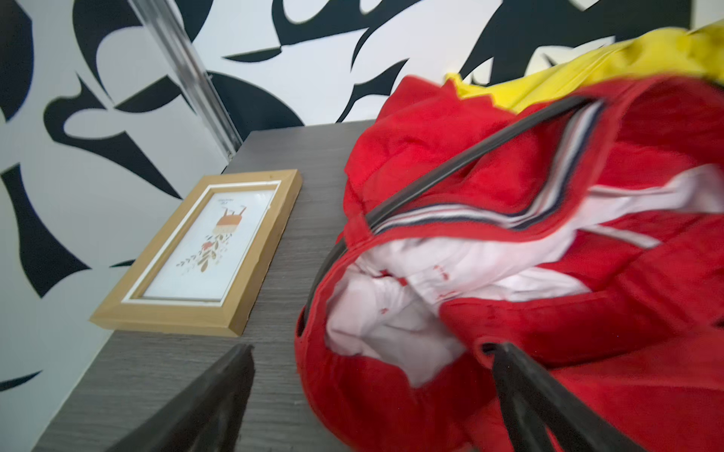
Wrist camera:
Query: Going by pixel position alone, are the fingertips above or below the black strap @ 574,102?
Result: Below
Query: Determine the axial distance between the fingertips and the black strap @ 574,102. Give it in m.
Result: Approx. 0.091m
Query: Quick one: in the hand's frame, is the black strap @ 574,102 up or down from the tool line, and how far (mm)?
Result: Up by 78mm
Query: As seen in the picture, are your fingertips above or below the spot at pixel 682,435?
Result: Above
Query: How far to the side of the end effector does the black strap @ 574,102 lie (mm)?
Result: Right by 115mm
